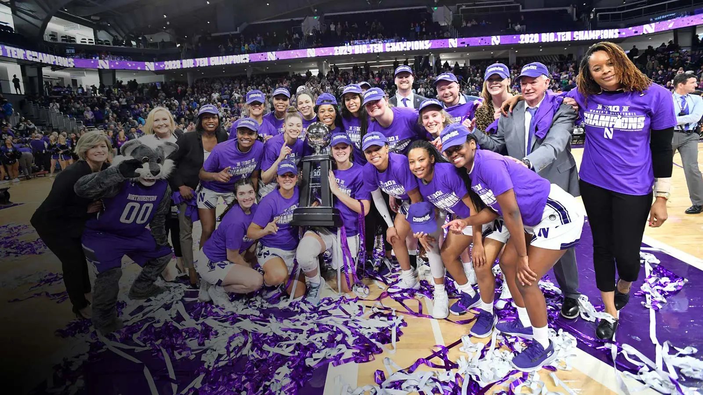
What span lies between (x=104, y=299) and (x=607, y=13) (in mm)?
27988

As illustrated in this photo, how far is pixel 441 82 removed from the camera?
331 centimetres

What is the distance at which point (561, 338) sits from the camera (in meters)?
2.38

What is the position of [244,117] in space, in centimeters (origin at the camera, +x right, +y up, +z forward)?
(-83, 62, 301)

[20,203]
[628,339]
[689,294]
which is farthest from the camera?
[689,294]

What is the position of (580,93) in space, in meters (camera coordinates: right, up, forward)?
(1.41, 0.64, 2.39)

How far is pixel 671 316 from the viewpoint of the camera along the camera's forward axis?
2547mm

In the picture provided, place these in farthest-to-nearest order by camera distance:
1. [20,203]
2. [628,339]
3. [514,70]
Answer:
1. [514,70]
2. [628,339]
3. [20,203]

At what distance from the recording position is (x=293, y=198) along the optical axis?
304 cm

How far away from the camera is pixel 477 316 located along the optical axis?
282cm

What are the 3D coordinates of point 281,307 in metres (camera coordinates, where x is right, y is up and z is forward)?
(-0.53, -0.84, 2.94)

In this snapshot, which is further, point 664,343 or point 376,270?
point 376,270

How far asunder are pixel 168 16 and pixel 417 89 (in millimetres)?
16496

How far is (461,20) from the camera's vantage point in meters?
23.5

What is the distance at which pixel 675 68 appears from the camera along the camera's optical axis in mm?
17797

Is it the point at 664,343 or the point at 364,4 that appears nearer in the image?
the point at 664,343

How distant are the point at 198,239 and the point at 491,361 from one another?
98.6 inches

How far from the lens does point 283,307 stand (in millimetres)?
2939

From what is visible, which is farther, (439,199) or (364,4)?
(364,4)

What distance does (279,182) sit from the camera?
9.71 ft

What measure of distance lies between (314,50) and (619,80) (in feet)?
69.2

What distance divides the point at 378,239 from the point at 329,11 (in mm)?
22533

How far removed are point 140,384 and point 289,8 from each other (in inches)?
285
